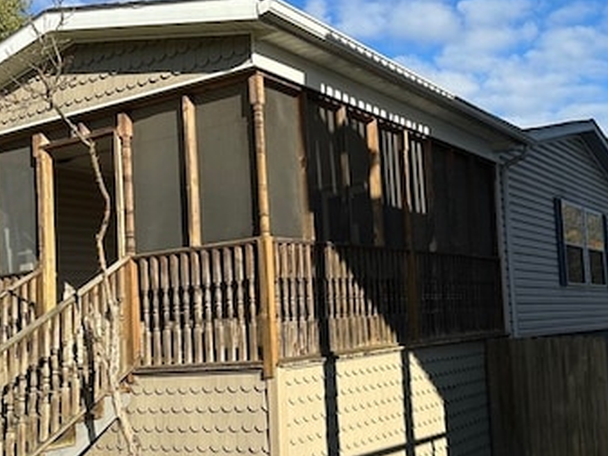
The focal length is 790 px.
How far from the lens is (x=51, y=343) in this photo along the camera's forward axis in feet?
21.9

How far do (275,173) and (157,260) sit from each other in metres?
1.38

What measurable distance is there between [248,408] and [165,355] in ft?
3.46

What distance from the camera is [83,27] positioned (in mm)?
7497

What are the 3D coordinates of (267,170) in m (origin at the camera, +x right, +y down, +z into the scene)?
(-0.31, -0.50, 6.88)

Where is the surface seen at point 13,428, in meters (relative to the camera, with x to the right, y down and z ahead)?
(-2.30, 1.59, 6.28)

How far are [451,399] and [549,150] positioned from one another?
236 inches

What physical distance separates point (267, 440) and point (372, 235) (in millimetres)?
2802

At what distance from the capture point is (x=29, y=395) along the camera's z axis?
6.47 metres

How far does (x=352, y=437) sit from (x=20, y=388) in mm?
2900

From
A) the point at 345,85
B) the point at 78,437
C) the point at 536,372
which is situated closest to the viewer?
the point at 78,437

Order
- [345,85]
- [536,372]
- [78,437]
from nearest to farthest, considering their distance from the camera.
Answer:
[78,437] → [345,85] → [536,372]

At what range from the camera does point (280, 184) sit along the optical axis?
7017 millimetres

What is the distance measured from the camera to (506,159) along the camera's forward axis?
37.8ft

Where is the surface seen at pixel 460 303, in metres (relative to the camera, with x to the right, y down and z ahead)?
(1.96, 0.95, 9.69)

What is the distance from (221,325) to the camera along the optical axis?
6708 millimetres

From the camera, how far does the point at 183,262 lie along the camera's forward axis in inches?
278

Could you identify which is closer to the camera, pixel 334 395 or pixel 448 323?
pixel 334 395

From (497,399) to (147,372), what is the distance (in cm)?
477

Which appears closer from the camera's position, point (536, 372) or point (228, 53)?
point (228, 53)

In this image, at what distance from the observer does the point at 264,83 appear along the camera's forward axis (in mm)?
6909

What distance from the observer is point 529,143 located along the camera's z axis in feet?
37.3

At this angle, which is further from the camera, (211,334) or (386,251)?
(386,251)
